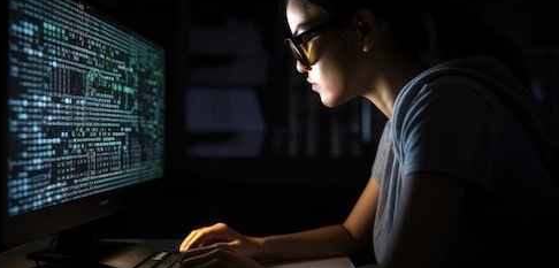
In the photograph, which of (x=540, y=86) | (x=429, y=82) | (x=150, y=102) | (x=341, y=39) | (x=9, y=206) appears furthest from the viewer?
(x=540, y=86)

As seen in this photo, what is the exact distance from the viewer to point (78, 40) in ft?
2.77

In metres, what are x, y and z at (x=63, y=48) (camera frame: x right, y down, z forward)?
(-0.35, -0.14, 0.79)

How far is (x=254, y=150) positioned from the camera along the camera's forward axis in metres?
2.08

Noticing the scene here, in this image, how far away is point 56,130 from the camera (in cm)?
77

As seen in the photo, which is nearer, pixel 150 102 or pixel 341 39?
pixel 341 39

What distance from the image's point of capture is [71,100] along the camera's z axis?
2.69 ft

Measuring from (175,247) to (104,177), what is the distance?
29 centimetres

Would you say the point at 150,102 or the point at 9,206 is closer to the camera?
the point at 9,206

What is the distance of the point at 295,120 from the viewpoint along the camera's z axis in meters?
2.12

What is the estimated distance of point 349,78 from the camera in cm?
103

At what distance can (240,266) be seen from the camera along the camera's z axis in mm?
776

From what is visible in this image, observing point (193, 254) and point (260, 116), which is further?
point (260, 116)

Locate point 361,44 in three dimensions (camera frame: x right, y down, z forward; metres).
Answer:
(0.16, -0.18, 1.00)

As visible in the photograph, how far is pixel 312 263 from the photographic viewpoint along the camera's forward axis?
1026mm

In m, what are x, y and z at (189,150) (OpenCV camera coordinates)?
(-0.35, 0.06, 1.93)

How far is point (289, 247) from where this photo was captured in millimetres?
1066

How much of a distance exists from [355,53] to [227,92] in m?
1.15

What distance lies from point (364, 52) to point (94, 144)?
555mm

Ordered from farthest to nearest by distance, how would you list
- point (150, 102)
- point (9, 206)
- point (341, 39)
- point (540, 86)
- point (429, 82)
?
point (540, 86)
point (150, 102)
point (341, 39)
point (429, 82)
point (9, 206)

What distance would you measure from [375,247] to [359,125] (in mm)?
1001

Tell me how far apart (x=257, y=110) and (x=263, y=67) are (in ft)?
0.62

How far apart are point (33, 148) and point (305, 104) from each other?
1483 mm
